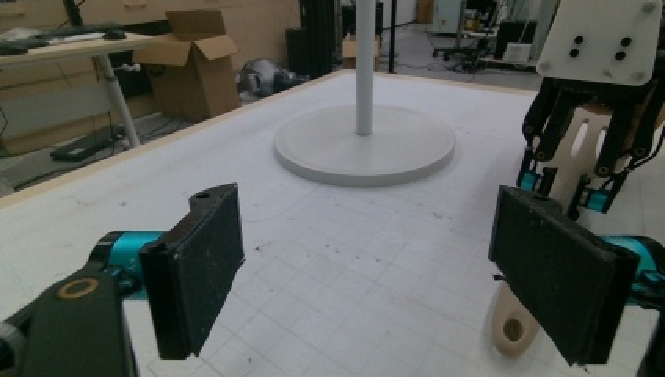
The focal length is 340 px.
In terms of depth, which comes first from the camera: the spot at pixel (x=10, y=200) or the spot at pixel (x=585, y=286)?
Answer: The spot at pixel (x=585, y=286).
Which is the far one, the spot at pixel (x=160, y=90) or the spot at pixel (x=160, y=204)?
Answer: The spot at pixel (x=160, y=90).
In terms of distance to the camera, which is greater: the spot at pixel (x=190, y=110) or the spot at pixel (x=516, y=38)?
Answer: The spot at pixel (x=516, y=38).
